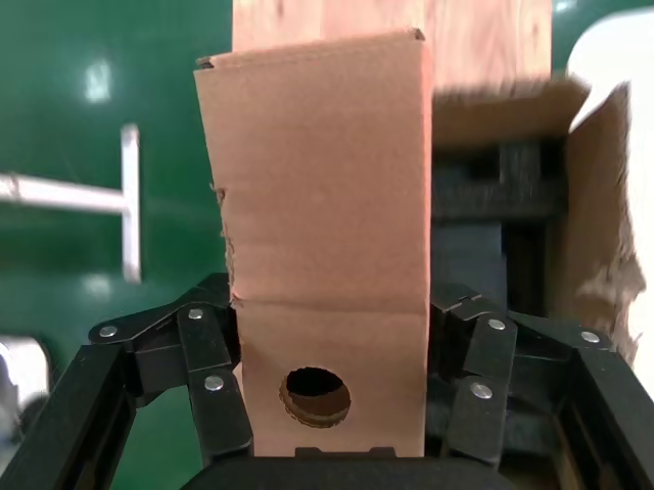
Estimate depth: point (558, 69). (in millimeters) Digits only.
471

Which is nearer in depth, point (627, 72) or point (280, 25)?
point (627, 72)

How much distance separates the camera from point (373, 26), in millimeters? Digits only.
517

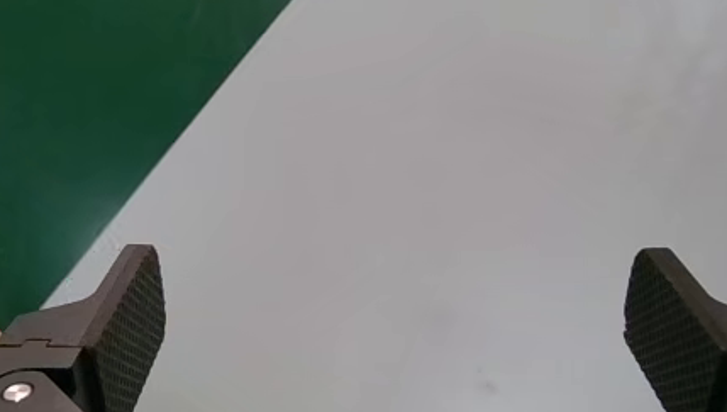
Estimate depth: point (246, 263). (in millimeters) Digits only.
465

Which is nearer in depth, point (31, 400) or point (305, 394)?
point (31, 400)

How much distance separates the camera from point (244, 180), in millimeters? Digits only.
483

